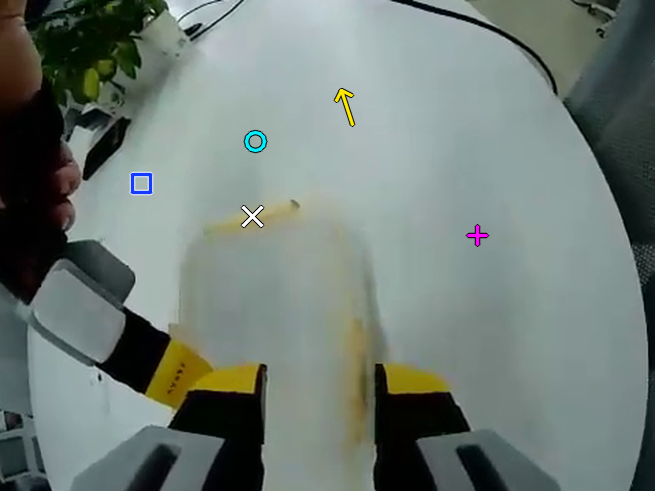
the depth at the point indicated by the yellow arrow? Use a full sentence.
The estimated depth of the point indicated by the yellow arrow from the camera is 254 millimeters.
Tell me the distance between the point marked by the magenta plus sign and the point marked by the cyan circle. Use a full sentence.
Taking depth into account, the point marked by the magenta plus sign and the point marked by the cyan circle are 223 millimeters apart.
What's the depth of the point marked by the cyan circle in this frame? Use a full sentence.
Measured from the camera, the point marked by the cyan circle is 274 millimeters away.
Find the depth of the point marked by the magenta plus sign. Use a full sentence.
The camera is separated from the point marked by the magenta plus sign by 176 millimeters.
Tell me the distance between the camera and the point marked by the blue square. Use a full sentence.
The depth at the point marked by the blue square is 341 millimeters.
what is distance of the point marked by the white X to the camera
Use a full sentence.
The distance between the lens and the point marked by the white X is 246 millimeters.
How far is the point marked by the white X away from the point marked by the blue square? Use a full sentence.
A straight line from the point marked by the white X to the point marked by the blue square would be 226 millimeters long.
